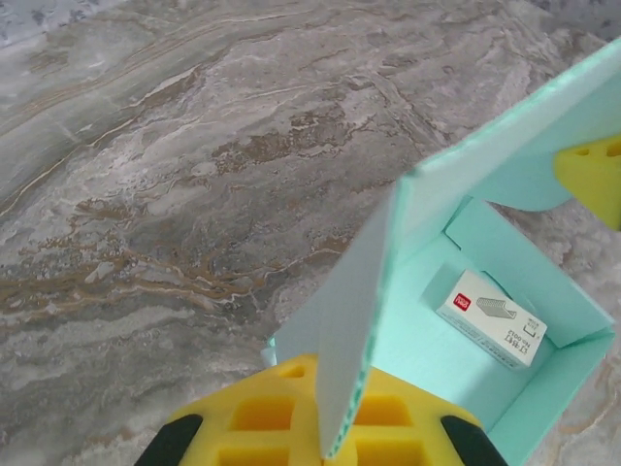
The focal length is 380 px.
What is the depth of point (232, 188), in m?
0.258
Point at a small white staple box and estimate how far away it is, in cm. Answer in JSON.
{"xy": [477, 308], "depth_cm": 22.0}
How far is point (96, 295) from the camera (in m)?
0.206
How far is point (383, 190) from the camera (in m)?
0.281
